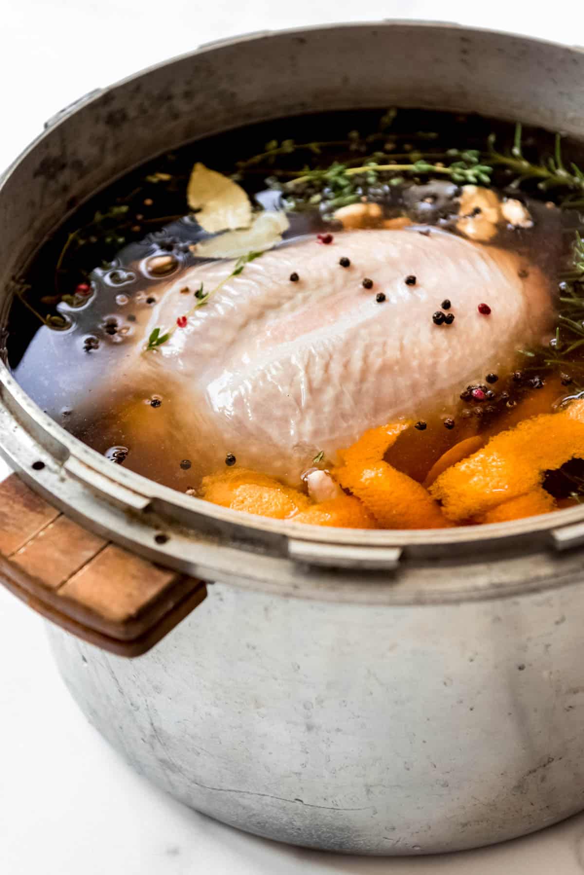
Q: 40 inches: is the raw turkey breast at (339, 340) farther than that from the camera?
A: No
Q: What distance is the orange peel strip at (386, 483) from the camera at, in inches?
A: I'd estimate 26.4 inches.
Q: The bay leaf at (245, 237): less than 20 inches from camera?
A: No
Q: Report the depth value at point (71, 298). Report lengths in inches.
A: It's roughly 30.0 inches from the lens.
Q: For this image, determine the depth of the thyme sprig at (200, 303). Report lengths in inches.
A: The camera is 29.1 inches from the thyme sprig at (200, 303).
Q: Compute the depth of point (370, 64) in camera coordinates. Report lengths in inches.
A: It's about 33.8 inches away.
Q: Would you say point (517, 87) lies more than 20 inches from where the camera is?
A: Yes
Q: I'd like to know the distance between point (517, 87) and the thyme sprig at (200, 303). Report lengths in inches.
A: They're about 9.6 inches apart.
